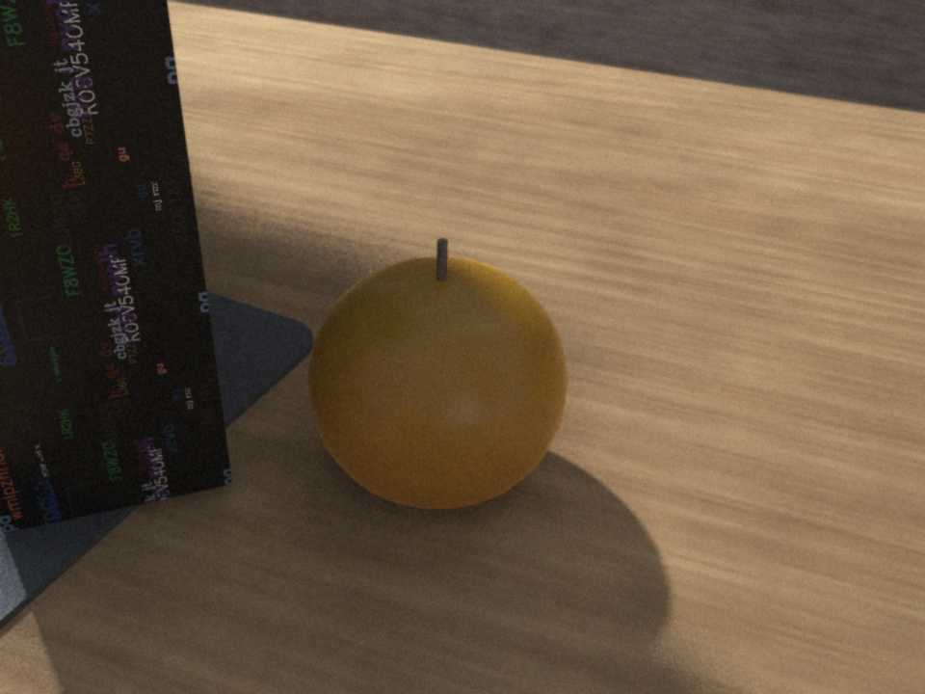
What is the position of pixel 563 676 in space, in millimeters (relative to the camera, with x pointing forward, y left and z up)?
(207, -22, -72)

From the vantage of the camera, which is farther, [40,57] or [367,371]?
[367,371]

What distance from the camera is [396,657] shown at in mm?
209

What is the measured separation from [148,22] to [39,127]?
29 millimetres

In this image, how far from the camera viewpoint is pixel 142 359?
0.218 metres

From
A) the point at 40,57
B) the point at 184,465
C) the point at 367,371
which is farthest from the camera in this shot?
the point at 184,465

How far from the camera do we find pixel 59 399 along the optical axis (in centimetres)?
21.6

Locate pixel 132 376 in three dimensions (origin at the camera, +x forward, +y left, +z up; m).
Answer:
(0.219, 0.076, -0.007)

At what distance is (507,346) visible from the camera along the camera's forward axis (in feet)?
0.710

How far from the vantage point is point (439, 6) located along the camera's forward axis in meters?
2.660

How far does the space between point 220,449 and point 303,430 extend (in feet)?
0.116

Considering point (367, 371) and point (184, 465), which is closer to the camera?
point (367, 371)

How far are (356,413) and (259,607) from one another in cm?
5.1

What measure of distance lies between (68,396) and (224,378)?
73 mm

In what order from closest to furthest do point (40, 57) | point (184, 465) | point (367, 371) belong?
point (40, 57), point (367, 371), point (184, 465)

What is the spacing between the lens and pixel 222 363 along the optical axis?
29.3 cm

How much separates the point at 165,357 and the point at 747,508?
15.4 cm

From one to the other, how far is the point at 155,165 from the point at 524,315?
3.48 inches

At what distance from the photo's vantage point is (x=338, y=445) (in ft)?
0.738

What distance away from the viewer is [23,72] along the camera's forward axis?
176 mm

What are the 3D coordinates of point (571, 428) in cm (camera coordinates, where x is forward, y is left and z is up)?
(27.7, -3.2, -2.4)

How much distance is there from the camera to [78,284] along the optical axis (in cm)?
20.2

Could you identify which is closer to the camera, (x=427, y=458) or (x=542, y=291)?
(x=427, y=458)
